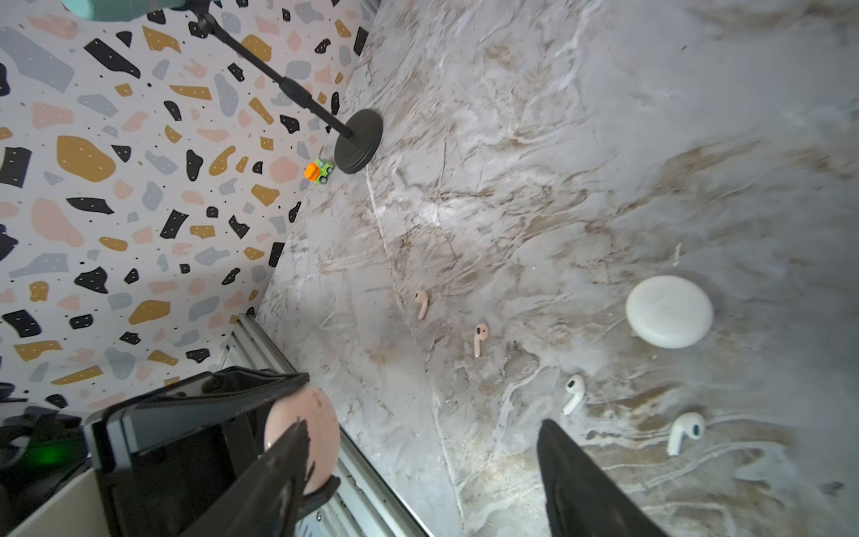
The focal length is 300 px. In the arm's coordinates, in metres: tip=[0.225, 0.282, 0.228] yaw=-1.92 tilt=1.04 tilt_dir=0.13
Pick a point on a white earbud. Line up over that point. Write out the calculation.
White earbud: at (687, 426)
Spot straight below the gripper: (576, 414)
Offset right in the image ≈ 0.070 m
Offset up in the image ≈ -0.005 m
Image right, in the arm's axes = (cos(yaw), sin(yaw)) = (cos(-1.92), sin(-1.92)) = (-0.342, -0.940)
Image up, in the arm's axes = (-sin(yaw), cos(yaw)) = (0.940, -0.342)
Move = offset right × image right + offset up × image up = 0.070 × (-0.342, -0.940) + (-0.005) × (0.940, -0.342) = (-0.029, -0.064) m
New position = tip + move = (0.225, 0.282) + (-0.029, -0.064) = (0.196, 0.218) m
Length of the move = √((-0.029)² + (-0.064)²) = 0.070 m
Lined up already (within 0.02 m)? 0.070 ≥ 0.02, so no
